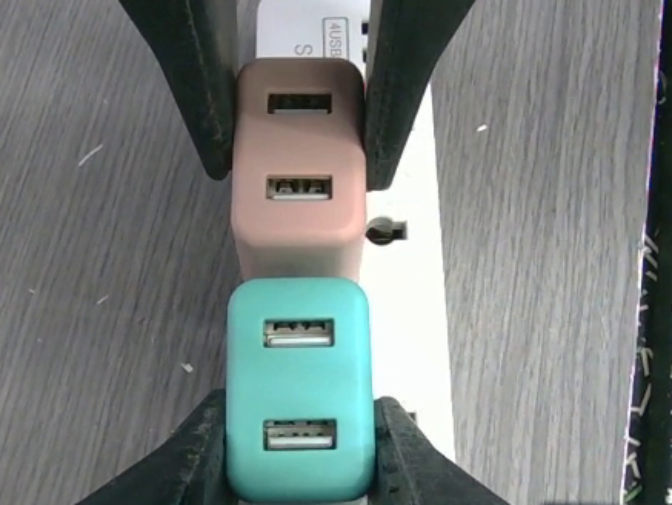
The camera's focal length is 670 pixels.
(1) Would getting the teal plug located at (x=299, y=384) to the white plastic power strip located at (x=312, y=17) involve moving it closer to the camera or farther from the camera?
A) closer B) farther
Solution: B) farther
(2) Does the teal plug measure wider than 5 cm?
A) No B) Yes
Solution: A) No
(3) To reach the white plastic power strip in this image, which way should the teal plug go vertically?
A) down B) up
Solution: B) up
